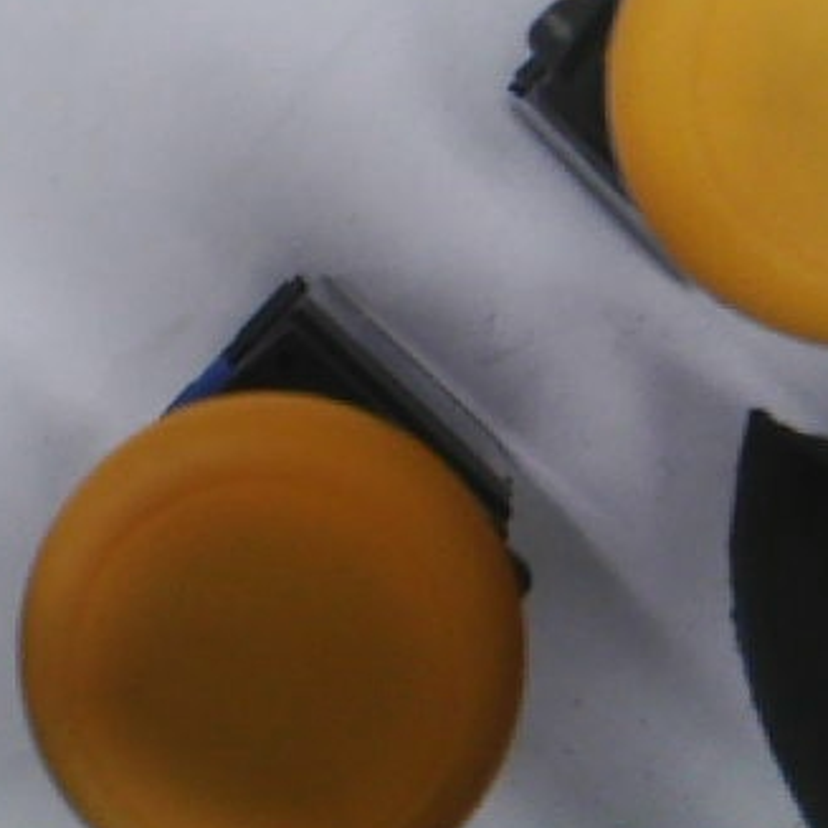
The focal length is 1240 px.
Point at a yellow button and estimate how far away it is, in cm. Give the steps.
Pixel: (272, 616)
Edges: (24, 645), (522, 645)
Size in pixels = 522 - 24 = 498 px
Real size ~ 3.7 cm
Depth = focal length * real size / size in pixels = 1240 * 3.7 / 498 = 9.2 cm
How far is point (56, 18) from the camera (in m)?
0.17
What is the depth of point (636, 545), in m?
0.16
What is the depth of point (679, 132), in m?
0.09
